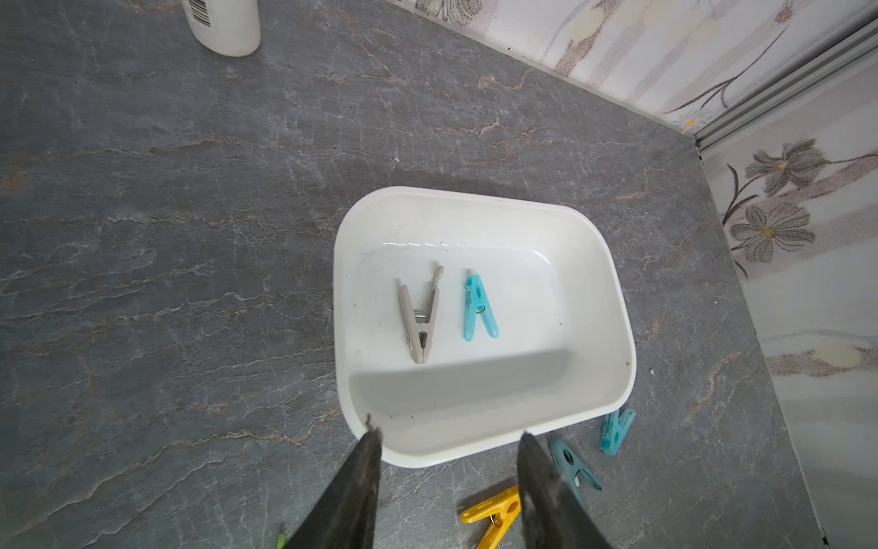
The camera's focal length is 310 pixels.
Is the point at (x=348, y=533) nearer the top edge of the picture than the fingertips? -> No.
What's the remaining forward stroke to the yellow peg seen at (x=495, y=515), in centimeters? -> ~6.8 cm.
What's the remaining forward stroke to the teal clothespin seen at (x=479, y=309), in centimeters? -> ~16.8 cm.
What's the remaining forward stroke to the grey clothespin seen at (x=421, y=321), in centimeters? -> ~14.1 cm.
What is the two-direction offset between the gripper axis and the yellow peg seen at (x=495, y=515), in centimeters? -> Right: 3.7 cm, down: 17.5 cm.
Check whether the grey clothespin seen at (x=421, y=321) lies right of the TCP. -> No.
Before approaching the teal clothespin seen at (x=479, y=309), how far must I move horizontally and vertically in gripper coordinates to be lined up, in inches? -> Right: 1.2 in, down: 2.5 in.
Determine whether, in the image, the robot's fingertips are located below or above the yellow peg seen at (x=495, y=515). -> Above.
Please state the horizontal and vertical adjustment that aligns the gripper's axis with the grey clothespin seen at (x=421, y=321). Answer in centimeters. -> Left: 1.9 cm, down: 5.7 cm.
